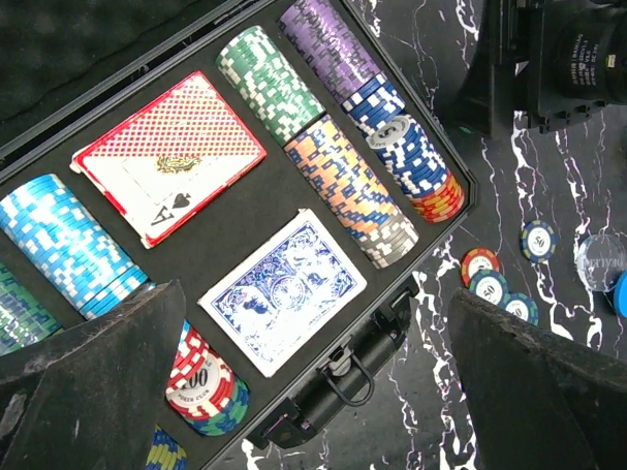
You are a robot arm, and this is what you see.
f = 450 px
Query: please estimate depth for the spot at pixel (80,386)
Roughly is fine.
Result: 9 cm
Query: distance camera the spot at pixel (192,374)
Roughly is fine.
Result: 25 cm
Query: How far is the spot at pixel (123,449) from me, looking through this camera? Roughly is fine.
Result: 10 cm
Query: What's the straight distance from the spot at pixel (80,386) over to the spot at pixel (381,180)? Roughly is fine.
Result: 25 cm
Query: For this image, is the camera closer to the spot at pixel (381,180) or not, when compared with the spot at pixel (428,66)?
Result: yes
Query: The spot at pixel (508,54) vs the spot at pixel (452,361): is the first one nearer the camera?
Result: yes
